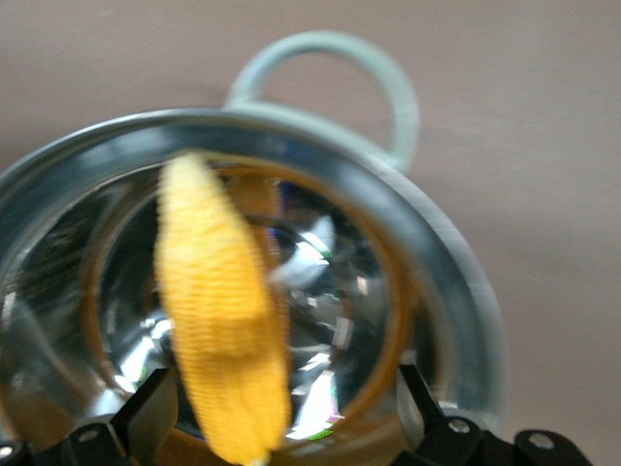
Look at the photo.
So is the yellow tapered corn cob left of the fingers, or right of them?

left

